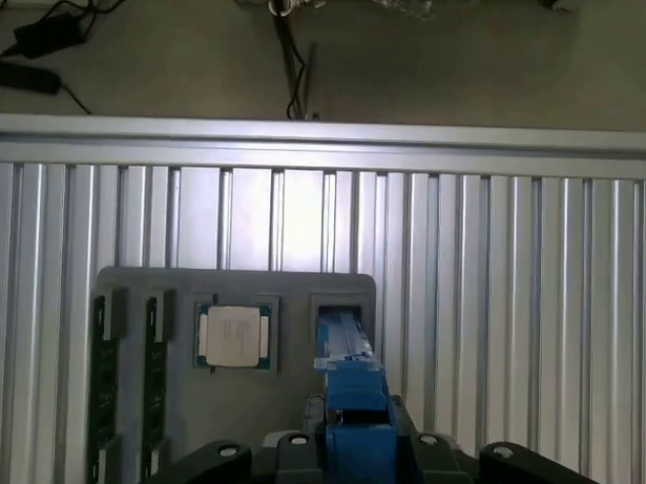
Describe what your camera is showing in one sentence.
My gripper, with blue-wrapped fingers, is over a dark grey fixture holding a square processor chip and two narrow green circuit boards, on a grooved silvery metal surface.

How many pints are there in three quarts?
There are six pints in three quarts.

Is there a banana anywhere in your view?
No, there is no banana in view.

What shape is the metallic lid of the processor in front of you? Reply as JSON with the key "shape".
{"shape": "square"}

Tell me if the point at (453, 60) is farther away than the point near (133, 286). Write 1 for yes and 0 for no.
1

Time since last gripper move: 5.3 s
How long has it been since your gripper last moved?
It has been 5.3 s since my gripper last moved.

